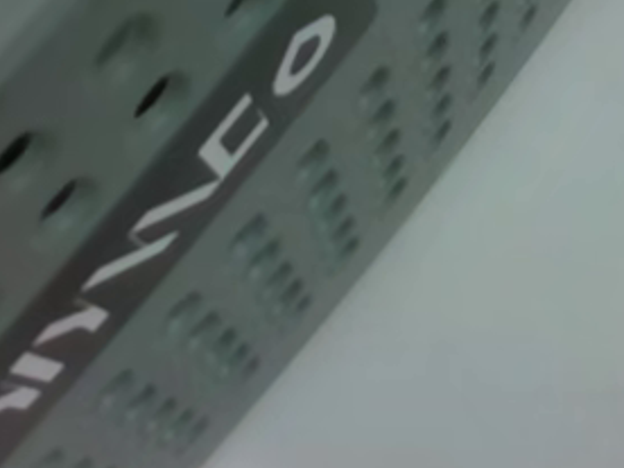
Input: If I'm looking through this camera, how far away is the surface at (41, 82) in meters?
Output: about 0.087 metres
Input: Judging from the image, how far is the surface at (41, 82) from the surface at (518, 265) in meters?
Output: about 0.141 metres
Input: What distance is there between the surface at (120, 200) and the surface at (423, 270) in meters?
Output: about 0.116 metres
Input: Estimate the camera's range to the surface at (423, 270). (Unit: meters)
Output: about 0.219 metres
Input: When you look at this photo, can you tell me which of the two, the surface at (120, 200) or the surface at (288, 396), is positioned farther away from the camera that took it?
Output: the surface at (288, 396)
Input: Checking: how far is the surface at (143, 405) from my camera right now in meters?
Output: about 0.151 metres
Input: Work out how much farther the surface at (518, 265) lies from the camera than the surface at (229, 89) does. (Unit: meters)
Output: about 0.106 metres
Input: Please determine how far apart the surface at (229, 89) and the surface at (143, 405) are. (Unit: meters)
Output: about 0.051 metres
